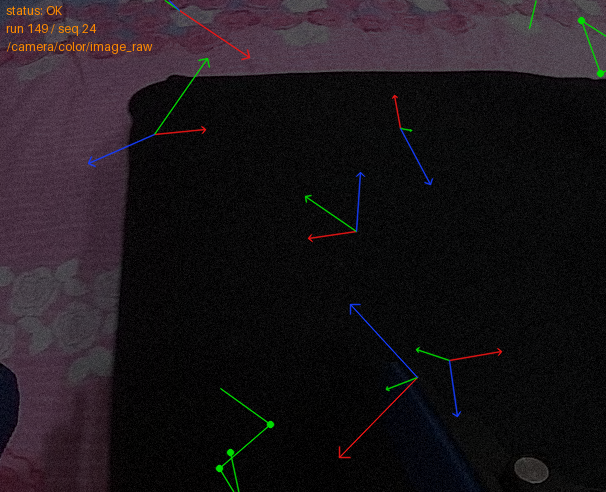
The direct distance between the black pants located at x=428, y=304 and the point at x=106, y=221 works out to 5.9 in.
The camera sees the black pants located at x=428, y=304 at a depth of 6.9 in.
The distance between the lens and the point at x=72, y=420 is 6.6 in.
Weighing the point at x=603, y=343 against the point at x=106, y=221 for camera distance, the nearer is the point at x=603, y=343.
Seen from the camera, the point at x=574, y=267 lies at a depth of 6.9 in.
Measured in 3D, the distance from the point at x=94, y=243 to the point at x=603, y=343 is 8.7 in.
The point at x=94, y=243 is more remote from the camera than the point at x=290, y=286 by 1.6 in.
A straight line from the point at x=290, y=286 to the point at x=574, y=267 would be 4.3 in long.
